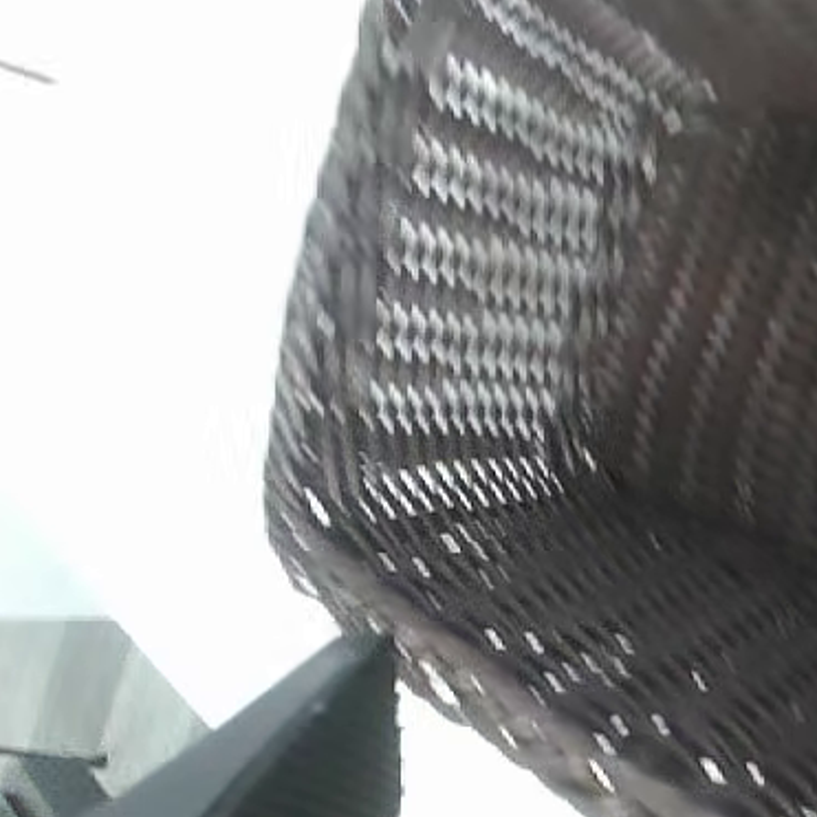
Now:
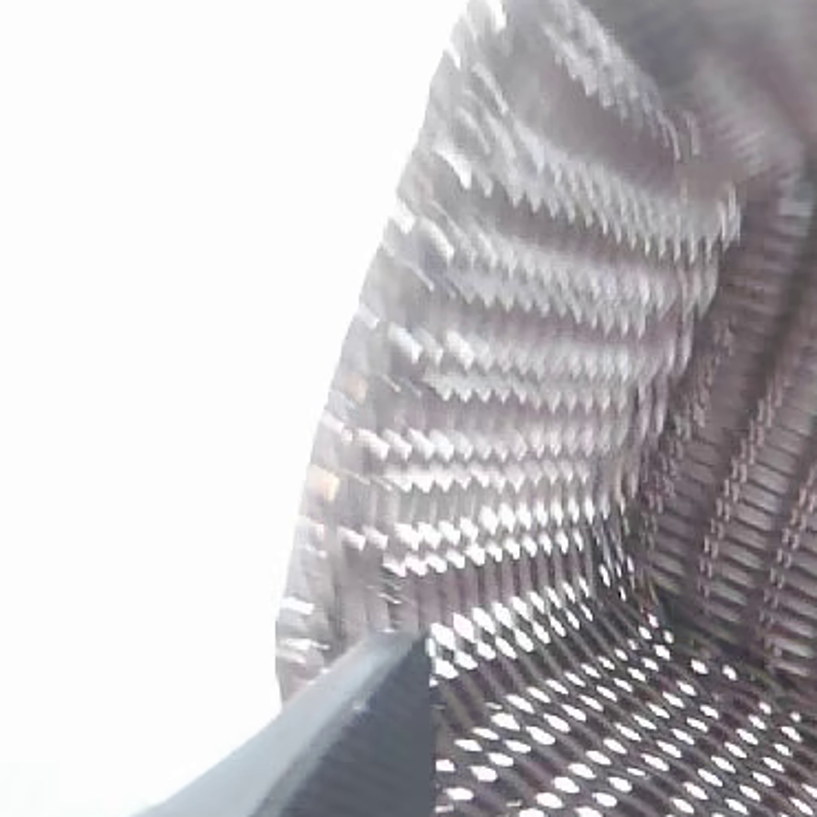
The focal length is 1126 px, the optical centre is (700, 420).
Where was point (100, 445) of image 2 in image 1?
[173, 420]
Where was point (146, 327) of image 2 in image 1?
[211, 318]
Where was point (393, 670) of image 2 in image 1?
on the gripper
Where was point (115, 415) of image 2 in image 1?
[186, 393]
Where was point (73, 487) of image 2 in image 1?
[153, 458]
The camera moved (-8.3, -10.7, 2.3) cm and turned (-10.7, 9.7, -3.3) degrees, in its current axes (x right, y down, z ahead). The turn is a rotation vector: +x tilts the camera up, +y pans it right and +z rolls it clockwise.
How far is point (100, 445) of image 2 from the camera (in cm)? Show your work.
In image 1: (173, 420)
Lens distortion: small
With the camera's turn undone = (173, 420) rotated by (10.7, -9.7, 3.3) degrees = (-90, 155)
Disparity in y = 155 - 445 = -290 px
Pixels from centre = 155 - 420 = -265 px
Depth = (focal length * move down - pixels from centre * move ahead) / disparity = (1126 * (-10.7) - (-265) * 2.3) / (-290) = (-12048.2 - (-609.5)) / (-290) = -11438.7 / (-290) = 39.4 cm
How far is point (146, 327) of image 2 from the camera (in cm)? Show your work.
In image 1: (211, 318)
Lens distortion: small
With the camera's turn undone = (211, 318) rotated by (10.7, -9.7, 3.3) degrees = (-48, 40)
Disparity in y = 40 - 327 = -287 px
Pixels from centre = 40 - 420 = -380 px
Depth = (focal length * move down - pixels from centre * move ahead) / disparity = (1126 * (-10.7) - (-380) * 2.3) / (-287) = (-12048.2 - (-874)) / (-287) = -11174.2 / (-287) = 38.9 cm
